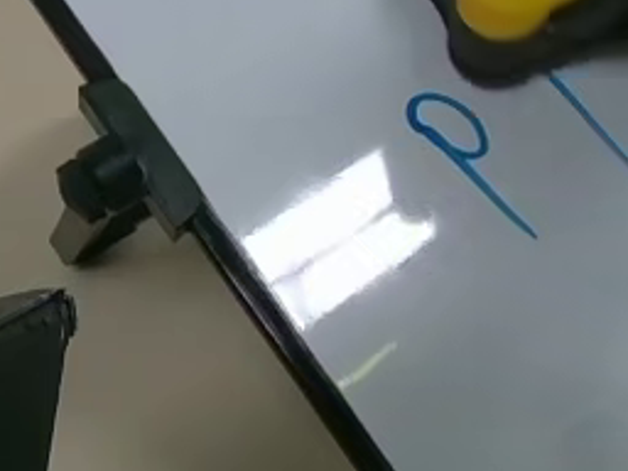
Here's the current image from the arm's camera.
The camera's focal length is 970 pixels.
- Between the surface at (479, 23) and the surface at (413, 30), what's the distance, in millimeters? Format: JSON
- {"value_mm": 26}
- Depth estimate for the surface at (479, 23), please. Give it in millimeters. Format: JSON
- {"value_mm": 178}
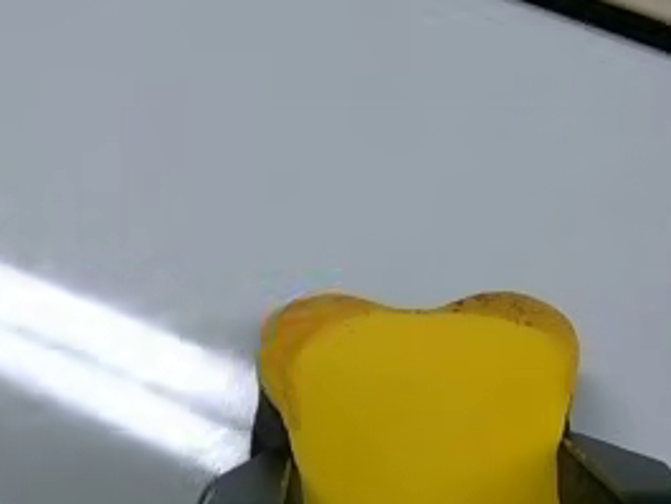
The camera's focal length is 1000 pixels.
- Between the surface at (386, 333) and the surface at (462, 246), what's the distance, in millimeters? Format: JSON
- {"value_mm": 39}
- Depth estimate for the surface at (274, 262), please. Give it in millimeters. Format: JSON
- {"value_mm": 139}
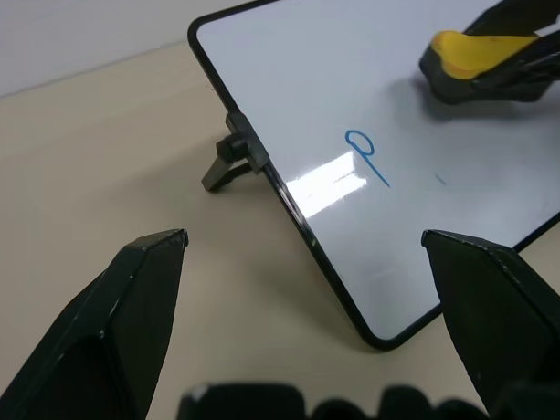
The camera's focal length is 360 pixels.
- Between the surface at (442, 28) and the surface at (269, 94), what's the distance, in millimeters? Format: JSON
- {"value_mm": 135}
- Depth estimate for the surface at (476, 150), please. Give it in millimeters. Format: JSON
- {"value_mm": 214}
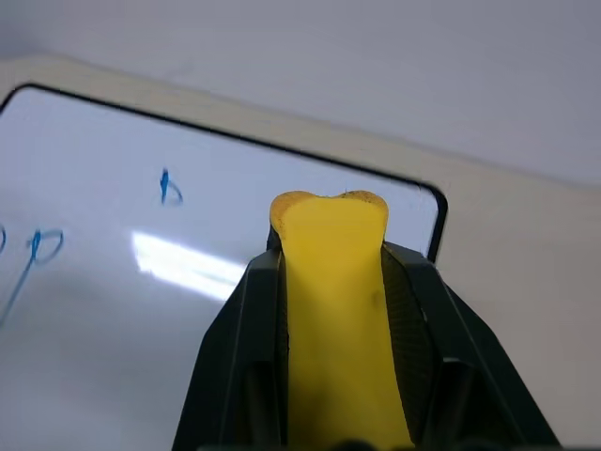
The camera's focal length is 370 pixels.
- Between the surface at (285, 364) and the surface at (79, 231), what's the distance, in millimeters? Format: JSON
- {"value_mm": 181}
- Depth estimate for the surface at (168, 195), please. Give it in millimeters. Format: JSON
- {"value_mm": 208}
